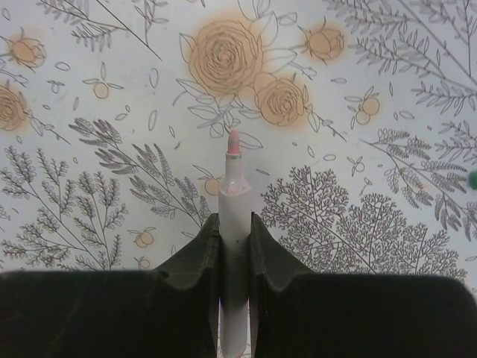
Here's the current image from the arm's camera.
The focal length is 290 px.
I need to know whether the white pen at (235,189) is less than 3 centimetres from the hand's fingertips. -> nope
